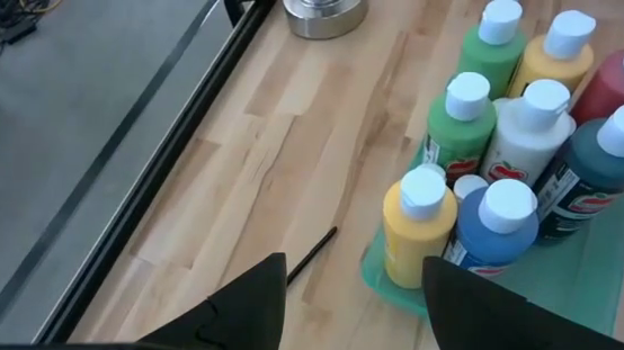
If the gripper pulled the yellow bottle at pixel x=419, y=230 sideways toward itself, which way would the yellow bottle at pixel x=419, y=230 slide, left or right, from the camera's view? Left.
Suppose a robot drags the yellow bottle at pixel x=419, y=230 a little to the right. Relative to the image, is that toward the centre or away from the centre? Away from the centre.
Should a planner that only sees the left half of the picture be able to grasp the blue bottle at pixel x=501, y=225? No.
